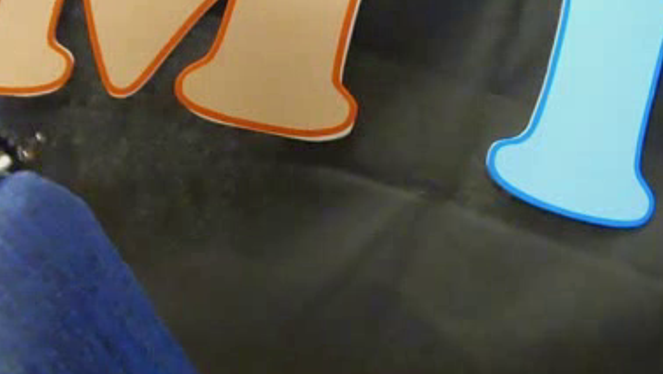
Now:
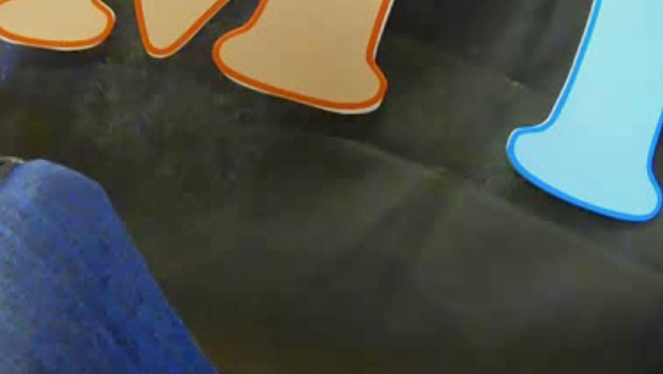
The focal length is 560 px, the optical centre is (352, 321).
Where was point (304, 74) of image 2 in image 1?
[271, 103]
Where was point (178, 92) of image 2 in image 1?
[144, 131]
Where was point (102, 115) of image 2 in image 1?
[71, 160]
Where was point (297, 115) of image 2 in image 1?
[268, 146]
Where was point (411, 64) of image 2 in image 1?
[380, 83]
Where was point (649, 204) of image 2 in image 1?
[641, 208]
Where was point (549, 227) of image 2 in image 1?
[539, 241]
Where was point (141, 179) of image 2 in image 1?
[116, 223]
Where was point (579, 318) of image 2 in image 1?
[580, 332]
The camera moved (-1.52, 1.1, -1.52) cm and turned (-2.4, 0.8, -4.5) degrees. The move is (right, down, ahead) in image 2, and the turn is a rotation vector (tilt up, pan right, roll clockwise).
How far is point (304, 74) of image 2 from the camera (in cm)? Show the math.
Same point in image 1: (271, 103)
Lens distortion: too large to triangulate
Depth by eye ≈ 42.3 cm
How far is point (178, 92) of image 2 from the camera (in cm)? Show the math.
Same point in image 1: (144, 131)
Lens distortion: too large to triangulate
Depth by eye ≈ 42.5 cm
